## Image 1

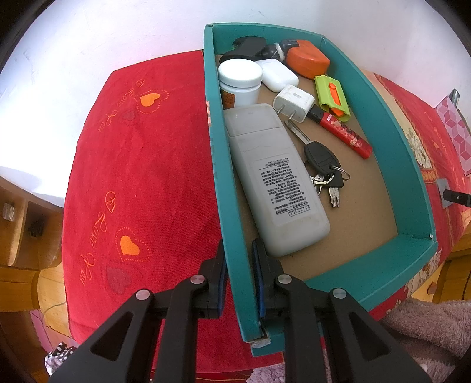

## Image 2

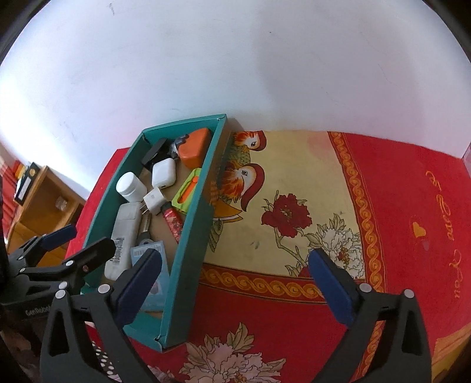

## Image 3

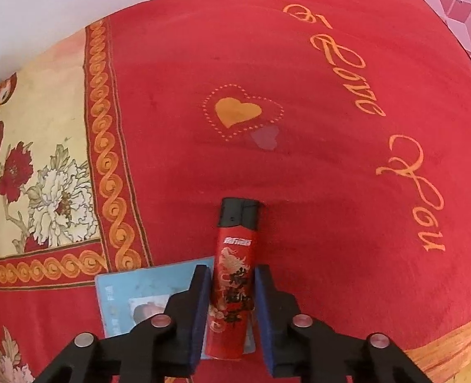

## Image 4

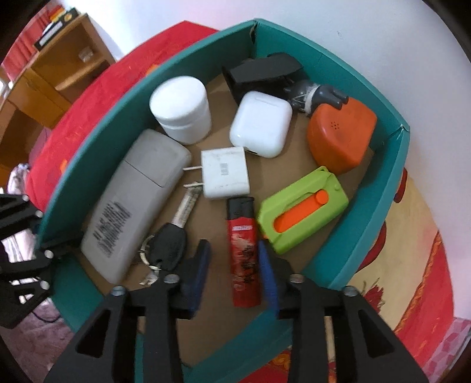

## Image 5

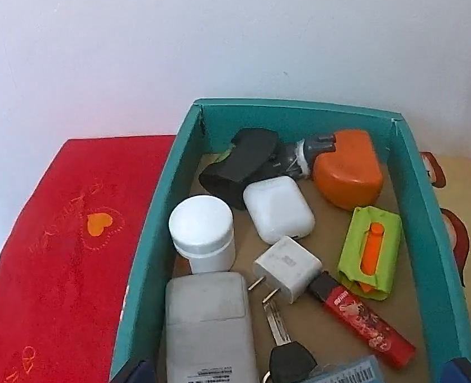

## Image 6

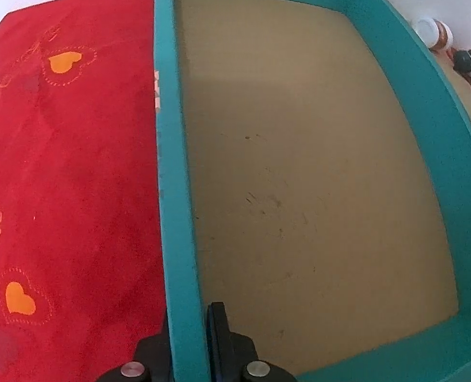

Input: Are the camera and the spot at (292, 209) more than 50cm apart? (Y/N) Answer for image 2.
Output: N
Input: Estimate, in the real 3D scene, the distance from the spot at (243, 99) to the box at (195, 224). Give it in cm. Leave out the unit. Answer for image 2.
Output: 20.5
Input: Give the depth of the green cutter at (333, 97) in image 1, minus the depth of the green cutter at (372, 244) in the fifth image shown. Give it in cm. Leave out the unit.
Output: -5.4
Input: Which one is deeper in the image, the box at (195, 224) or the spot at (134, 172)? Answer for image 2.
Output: spot at (134, 172)
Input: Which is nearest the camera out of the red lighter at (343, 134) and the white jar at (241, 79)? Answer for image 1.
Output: white jar
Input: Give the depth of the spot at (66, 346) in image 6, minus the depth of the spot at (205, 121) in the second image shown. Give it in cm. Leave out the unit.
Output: -16.0
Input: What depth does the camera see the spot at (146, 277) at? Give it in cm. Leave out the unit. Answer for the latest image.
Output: 13.3
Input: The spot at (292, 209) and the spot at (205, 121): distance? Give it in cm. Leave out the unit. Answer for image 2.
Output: 18.9
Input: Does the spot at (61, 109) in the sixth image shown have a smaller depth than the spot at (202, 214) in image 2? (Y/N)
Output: Y
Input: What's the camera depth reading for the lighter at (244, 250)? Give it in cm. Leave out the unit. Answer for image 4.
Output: 11.8
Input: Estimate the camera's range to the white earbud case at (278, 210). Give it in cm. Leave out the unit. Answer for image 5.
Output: 24.9
